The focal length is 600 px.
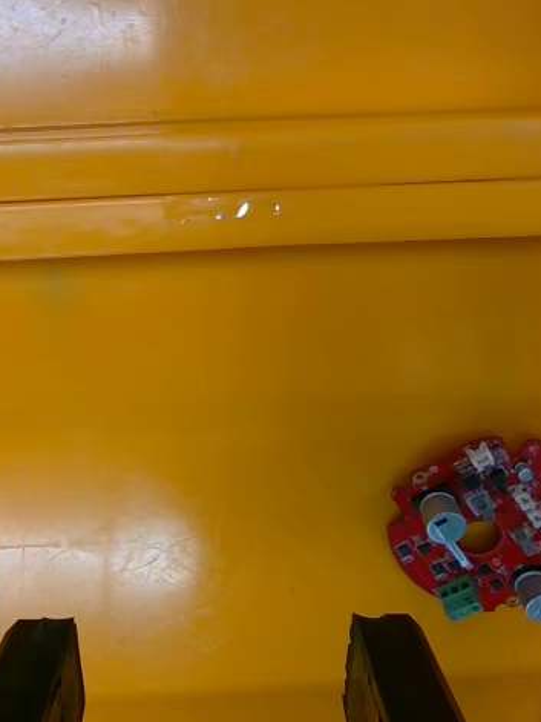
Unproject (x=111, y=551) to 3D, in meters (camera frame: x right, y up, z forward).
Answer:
(-0.072, -0.086, 0.268)

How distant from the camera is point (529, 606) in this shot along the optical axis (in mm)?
272

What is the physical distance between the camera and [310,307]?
9.40 inches

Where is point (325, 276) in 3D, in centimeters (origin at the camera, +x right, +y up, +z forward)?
(2.1, 3.3, 23.6)

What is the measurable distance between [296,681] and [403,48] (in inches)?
11.29

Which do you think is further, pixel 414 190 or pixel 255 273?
pixel 255 273

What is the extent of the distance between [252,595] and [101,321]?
0.147 m

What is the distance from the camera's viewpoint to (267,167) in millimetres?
159

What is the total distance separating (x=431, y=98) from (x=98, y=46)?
4.65 inches

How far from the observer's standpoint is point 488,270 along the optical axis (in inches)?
9.52

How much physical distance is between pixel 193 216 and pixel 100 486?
0.144m

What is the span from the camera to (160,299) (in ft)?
0.759

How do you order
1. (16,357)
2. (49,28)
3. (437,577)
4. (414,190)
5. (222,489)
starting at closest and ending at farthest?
(414,190)
(49,28)
(16,357)
(222,489)
(437,577)

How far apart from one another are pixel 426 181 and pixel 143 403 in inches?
5.52

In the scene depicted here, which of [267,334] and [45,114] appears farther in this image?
[267,334]

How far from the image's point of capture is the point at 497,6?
0.210 meters

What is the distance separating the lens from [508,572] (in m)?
0.284

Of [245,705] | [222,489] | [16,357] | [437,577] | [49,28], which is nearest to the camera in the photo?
[49,28]

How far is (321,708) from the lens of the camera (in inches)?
12.28

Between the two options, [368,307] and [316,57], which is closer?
[316,57]

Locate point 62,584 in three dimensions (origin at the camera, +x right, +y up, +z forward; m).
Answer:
(-0.096, -0.103, 0.271)

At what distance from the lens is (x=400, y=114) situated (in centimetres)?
21.8

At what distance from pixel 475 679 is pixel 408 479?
0.418 ft
